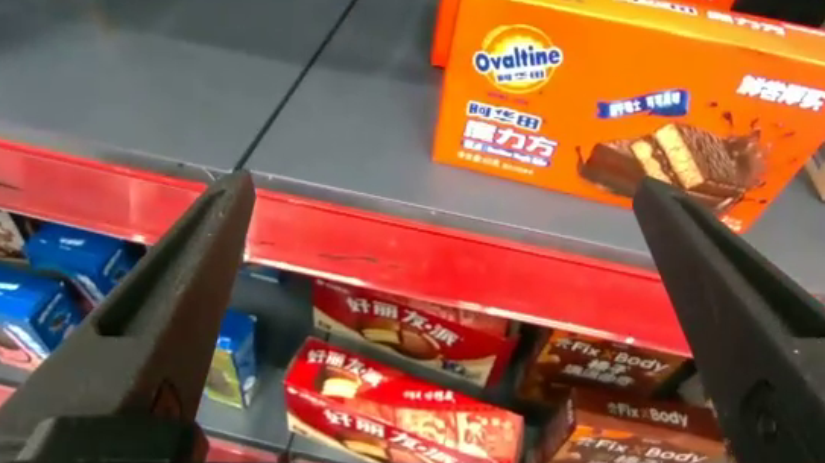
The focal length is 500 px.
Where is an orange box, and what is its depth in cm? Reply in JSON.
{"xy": [616, 87], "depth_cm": 23.5}
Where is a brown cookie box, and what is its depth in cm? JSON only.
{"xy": [613, 430], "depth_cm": 44.9}
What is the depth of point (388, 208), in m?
0.267
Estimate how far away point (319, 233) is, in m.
0.265
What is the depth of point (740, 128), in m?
0.232
